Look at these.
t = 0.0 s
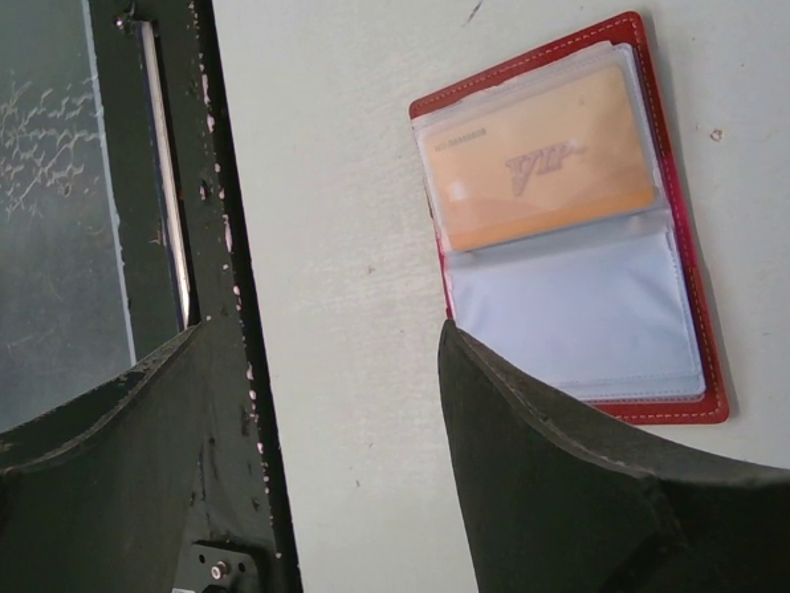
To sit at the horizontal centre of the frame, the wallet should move left.
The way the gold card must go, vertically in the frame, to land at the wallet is down.
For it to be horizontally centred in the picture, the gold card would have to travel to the left.
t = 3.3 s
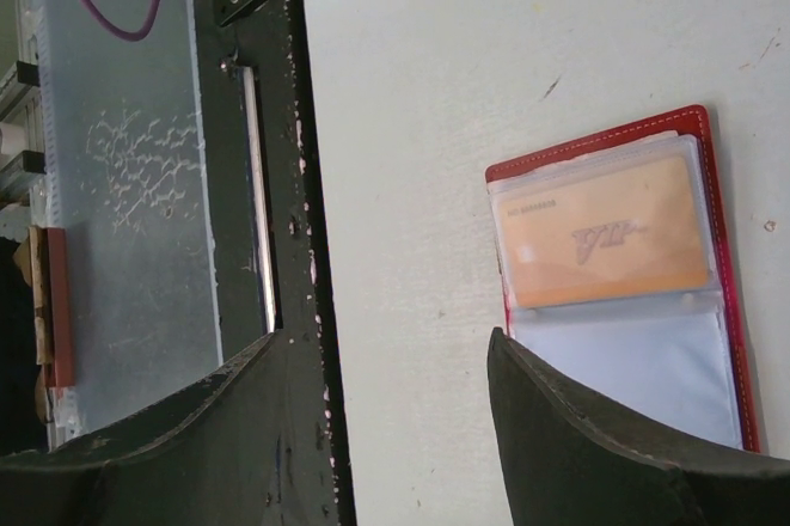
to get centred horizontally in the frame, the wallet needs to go left.
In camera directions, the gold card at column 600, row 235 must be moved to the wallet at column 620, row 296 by 8 millimeters to the right, 27 millimeters down and 2 millimeters back.
